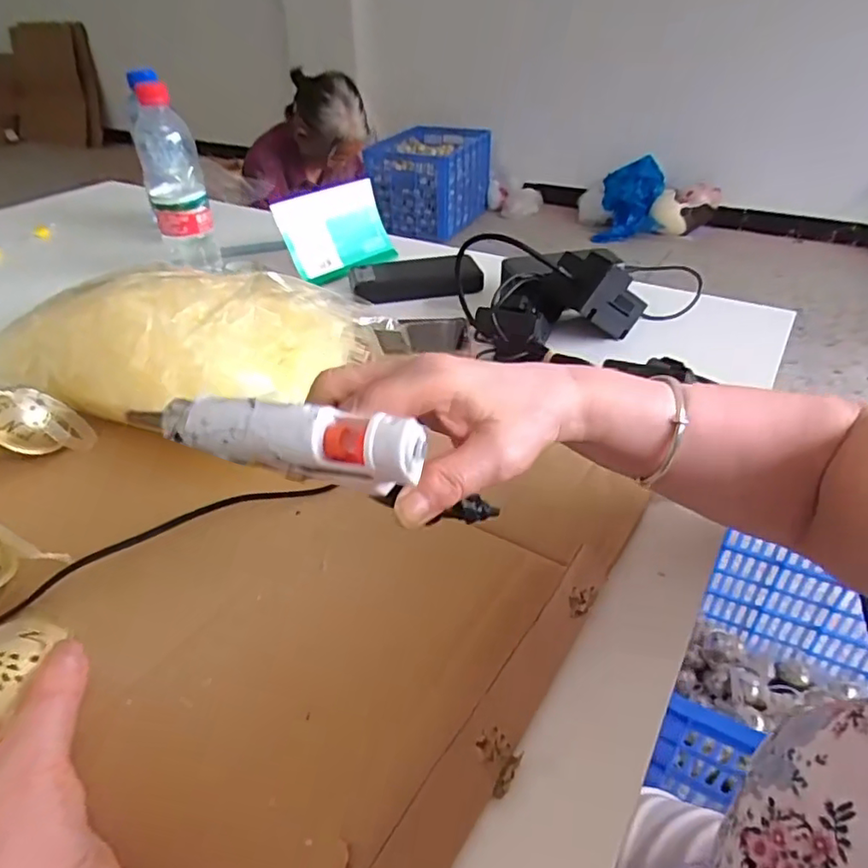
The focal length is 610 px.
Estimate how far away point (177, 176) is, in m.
0.701
